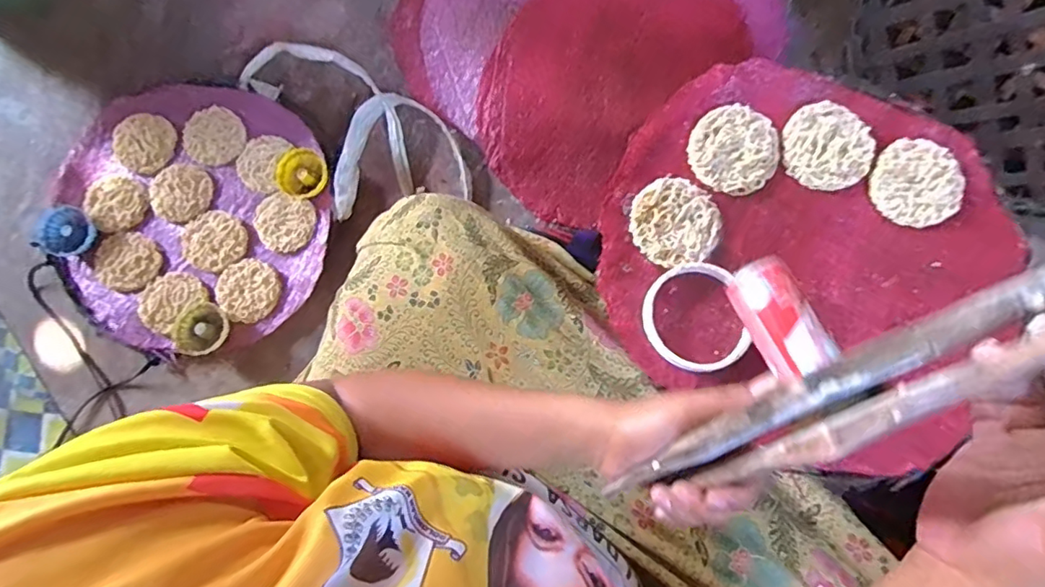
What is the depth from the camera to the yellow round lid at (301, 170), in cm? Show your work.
Edge pixels: (274, 173), (328, 173)
Real size across the view ≈ 6.8 cm
Size in pixels = 328 - 274 = 54 px
Focal length ≈ 560 px
Depth = focal length * real size / size in pixels = 560 * 6.8 / 54 = 70.5 cm
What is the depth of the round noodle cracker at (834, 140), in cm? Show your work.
Edge pixels: (781, 143), (876, 143)
Real size across the view ≈ 8.3 cm
Size in pixels = 876 - 781 = 95 px
Depth = focal length * real size / size in pixels = 560 * 8.3 / 95 = 48.9 cm
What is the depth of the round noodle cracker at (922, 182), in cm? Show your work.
Edge pixels: (867, 183), (966, 183)
Real size across the view ≈ 8.4 cm
Size in pixels = 966 - 867 = 99 px
Depth = focal length * real size / size in pixels = 560 * 8.4 / 99 = 47.5 cm
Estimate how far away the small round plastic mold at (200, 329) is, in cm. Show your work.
Edge pixels: (170, 330), (230, 329)
Real size across the view ≈ 7.1 cm
Size in pixels = sqrt((230 - 170)^2 + (330 - 329)^2) = 60 px
Depth = focal length * real size / size in pixels = 560 * 7.1 / 60 = 66.3 cm
